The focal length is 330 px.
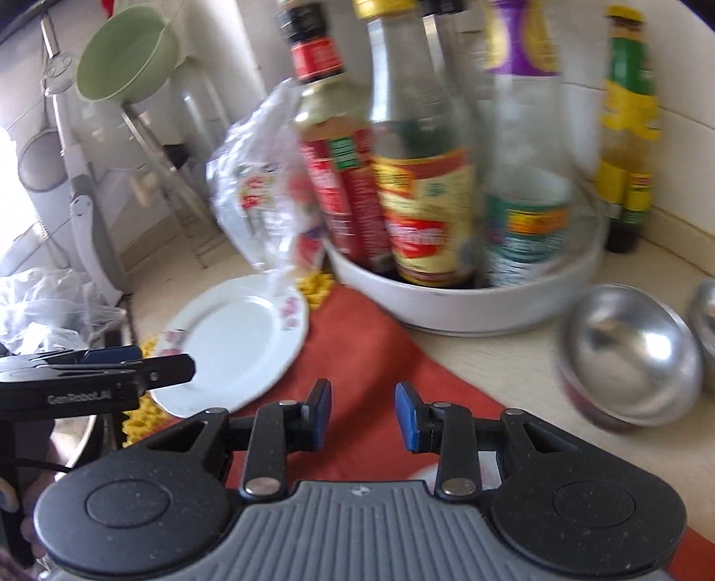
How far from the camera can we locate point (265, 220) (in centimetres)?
24.0

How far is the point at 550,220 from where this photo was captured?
17.5 cm

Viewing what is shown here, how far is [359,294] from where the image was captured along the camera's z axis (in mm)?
271

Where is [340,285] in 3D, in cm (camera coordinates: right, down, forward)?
(-1.8, -2.1, 28.2)

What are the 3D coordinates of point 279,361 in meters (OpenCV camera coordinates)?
(-0.065, 0.040, 0.256)

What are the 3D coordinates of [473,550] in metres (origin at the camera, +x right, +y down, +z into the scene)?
(0.017, 0.037, 0.040)

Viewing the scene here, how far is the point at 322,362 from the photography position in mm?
248

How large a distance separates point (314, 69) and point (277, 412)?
0.201 m

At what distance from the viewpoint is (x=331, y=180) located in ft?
0.715

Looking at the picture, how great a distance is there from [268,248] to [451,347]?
6.32 inches

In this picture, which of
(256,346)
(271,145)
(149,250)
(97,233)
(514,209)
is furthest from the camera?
(149,250)

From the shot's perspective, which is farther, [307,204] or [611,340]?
[307,204]

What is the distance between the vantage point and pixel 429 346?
25.9 cm

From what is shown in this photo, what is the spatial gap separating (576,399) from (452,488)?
0.150m

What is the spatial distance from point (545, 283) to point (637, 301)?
7.6cm

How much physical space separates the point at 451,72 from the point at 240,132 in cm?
16.4

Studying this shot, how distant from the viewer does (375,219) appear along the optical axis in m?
0.239

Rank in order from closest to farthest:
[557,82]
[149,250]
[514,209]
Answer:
1. [557,82]
2. [514,209]
3. [149,250]

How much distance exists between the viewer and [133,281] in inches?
19.30

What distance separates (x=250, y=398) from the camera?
0.762 feet

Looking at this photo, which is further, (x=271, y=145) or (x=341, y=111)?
(x=271, y=145)

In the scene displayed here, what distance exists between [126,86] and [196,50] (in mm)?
114

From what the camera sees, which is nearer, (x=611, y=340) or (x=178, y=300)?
(x=611, y=340)
